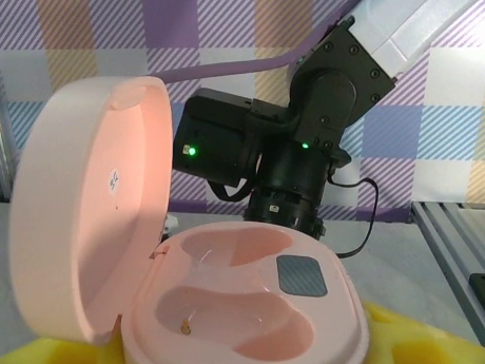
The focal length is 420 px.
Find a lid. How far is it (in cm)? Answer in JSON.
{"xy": [85, 141], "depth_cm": 6.5}
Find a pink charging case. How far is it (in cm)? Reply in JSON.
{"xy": [238, 315], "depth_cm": 7.6}
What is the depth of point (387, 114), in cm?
65.3
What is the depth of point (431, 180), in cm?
68.1
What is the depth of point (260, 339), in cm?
7.3
